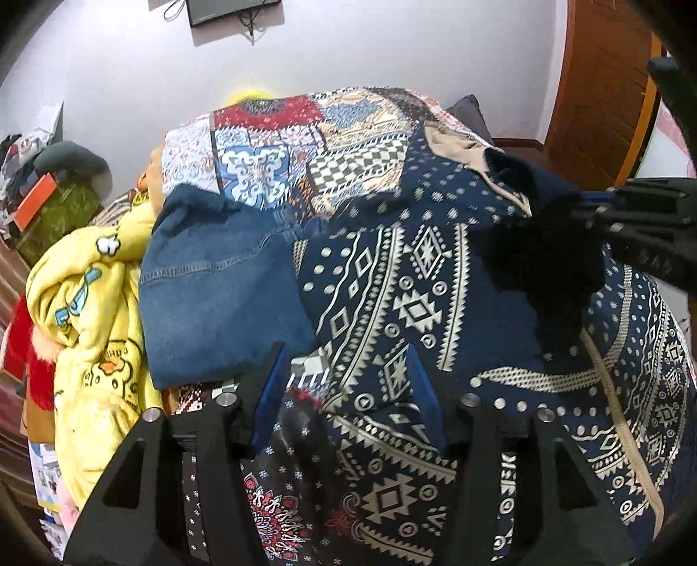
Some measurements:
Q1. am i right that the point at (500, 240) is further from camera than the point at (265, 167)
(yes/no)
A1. no

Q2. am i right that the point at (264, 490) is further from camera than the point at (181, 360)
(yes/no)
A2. no

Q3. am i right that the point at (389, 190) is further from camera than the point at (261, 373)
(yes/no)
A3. yes

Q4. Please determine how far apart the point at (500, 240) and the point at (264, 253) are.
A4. 26.6 cm

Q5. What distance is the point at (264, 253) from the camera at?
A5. 31.9 cm

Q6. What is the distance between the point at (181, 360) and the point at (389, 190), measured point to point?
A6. 27.9 cm

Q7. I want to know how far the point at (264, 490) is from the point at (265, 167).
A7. 45.6 cm

